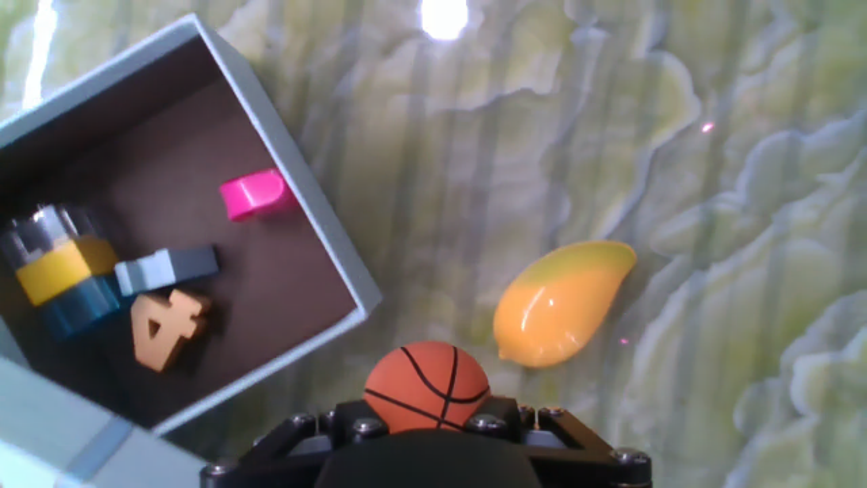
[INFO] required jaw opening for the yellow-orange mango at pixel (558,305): 4 centimetres
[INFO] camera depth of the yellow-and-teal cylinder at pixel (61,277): 29 centimetres
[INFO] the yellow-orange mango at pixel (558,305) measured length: 7 centimetres
